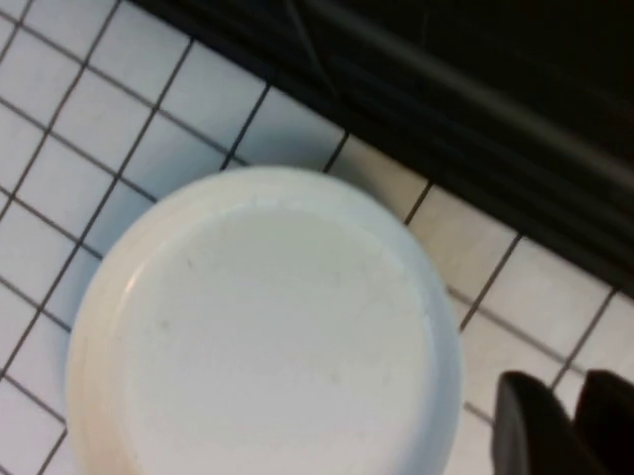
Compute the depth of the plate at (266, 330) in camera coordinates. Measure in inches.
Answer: 13 inches.
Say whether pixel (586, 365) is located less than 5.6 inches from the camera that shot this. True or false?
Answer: False.
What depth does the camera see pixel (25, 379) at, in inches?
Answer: 14 inches.
